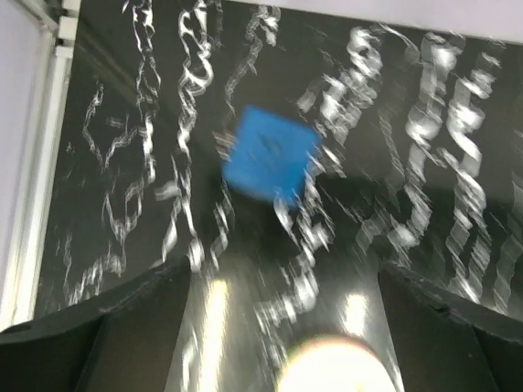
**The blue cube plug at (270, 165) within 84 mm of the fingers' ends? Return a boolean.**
false

